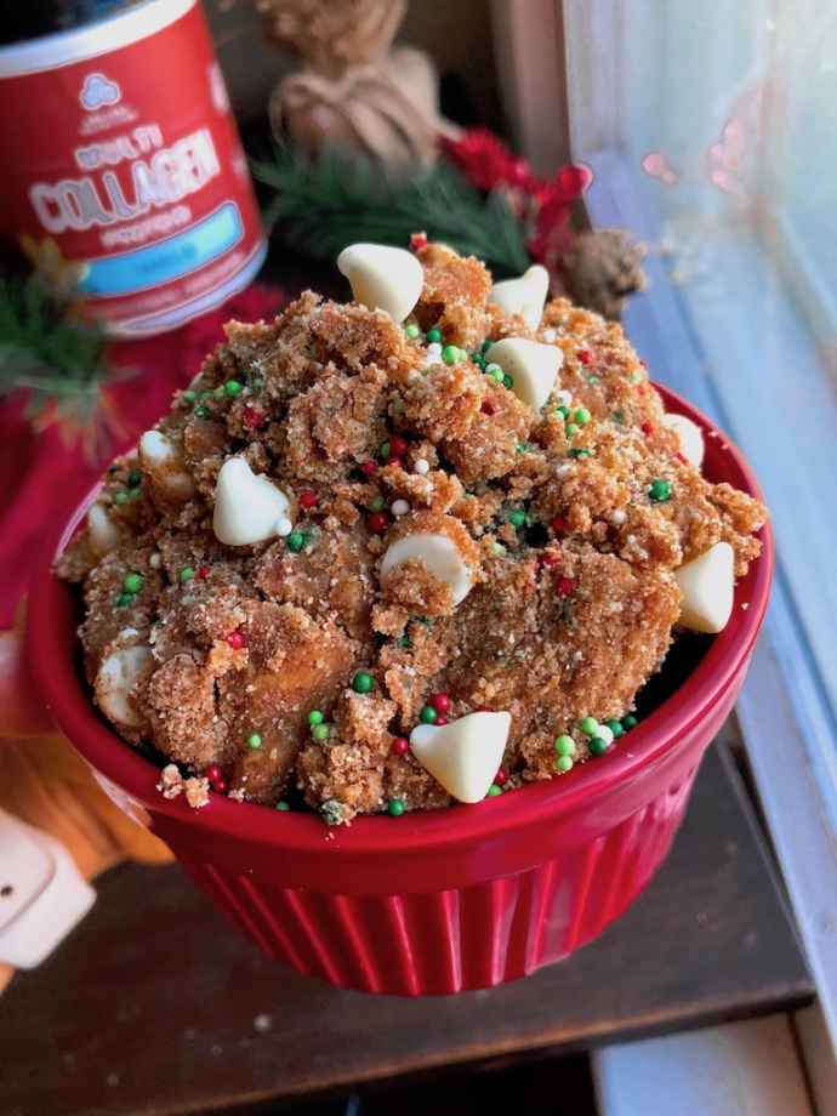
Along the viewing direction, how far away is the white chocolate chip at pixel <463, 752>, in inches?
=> 7.6
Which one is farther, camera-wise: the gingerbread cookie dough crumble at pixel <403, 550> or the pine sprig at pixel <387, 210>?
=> pine sprig
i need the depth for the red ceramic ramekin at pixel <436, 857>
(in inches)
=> 7.7
